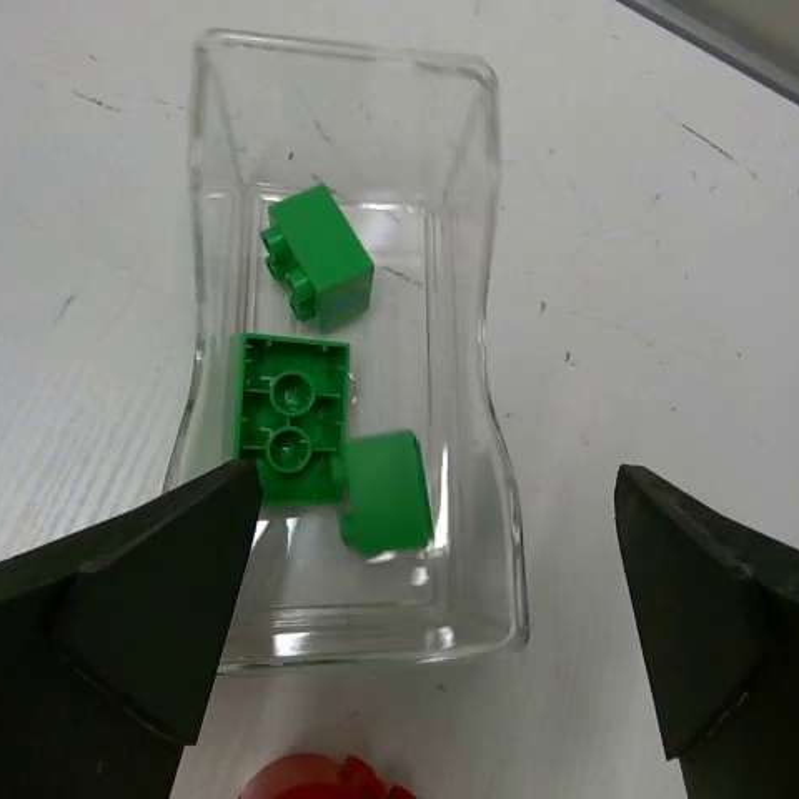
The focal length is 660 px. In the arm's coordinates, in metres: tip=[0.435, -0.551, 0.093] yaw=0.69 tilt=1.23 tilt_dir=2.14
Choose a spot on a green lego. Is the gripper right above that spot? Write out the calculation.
Green lego: pixel (320, 258)
Where the gripper would land: (396, 505)
Gap right in the image ≈ -0.026 m
Gap up in the image ≈ 0.075 m
Image right, in the arm's axes = (cos(yaw), sin(yaw)) = (cos(0.69), sin(0.69)) = (0.771, 0.637)
Image up, in the arm's axes = (-sin(yaw), cos(yaw)) = (-0.637, 0.771)
Move = gap right × image right + gap up × image up = -0.026 × (0.771, 0.637) + 0.075 × (-0.637, 0.771) = (-0.068, 0.041) m
New position = tip + move = (0.435, -0.551) + (-0.068, 0.041) = (0.367, -0.510) m
Distance to move = √((-0.068)² + 0.041²) = 0.079 m
Lined up (within 0.02 m)? 0.079 ≥ 0.02, so no
